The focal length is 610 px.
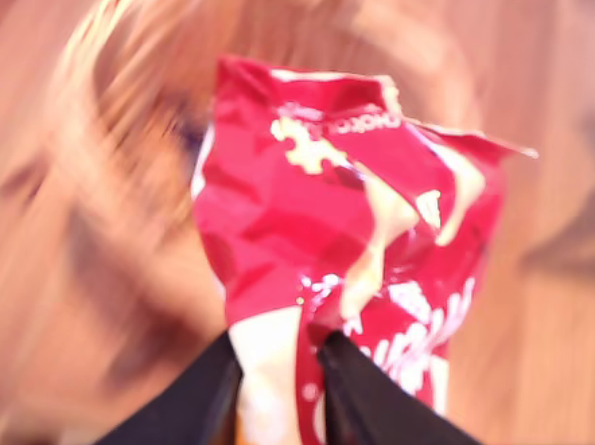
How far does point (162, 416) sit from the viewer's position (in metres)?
0.089

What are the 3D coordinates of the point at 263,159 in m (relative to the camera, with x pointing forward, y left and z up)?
(0.113, 0.006, 0.012)

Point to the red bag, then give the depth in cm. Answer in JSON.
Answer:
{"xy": [352, 237], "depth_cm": 10.9}

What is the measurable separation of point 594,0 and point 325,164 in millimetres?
443

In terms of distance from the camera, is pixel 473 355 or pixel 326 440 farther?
pixel 473 355

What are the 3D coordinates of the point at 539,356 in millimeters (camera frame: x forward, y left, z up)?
(364, -138, -77)

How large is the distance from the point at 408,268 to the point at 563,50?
0.390 m

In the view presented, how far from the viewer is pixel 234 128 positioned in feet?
0.377

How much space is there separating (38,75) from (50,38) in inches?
1.36

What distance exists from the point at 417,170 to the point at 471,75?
342 millimetres

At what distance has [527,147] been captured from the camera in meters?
0.418

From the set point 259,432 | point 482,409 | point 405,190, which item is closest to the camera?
point 259,432

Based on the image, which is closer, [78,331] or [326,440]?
[326,440]

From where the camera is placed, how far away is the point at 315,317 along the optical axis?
0.104 m

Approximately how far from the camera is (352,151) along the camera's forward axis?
123 mm

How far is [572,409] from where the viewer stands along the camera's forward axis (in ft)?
1.159

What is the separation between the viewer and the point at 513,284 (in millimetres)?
379

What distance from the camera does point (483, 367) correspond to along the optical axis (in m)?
0.360

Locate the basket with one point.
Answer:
(123,129)
